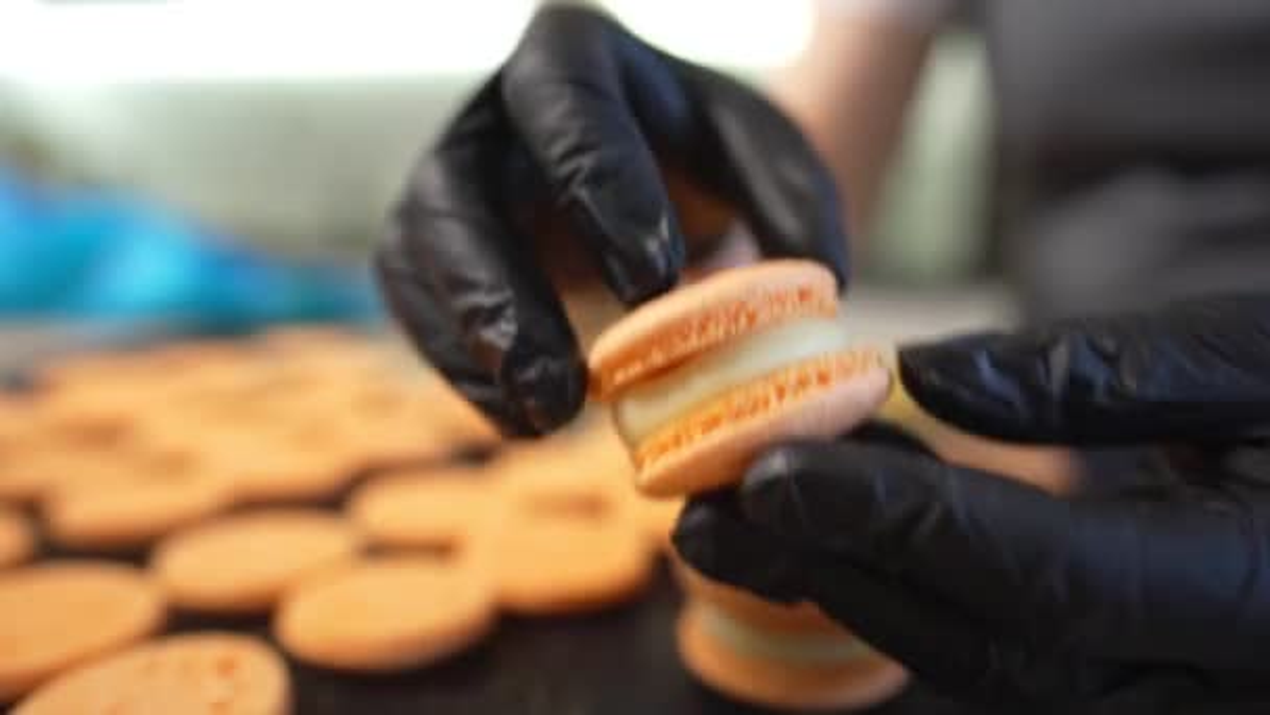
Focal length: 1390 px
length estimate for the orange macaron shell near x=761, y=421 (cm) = 4.7
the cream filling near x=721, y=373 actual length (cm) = 4.4
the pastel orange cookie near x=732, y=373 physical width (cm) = 4.4
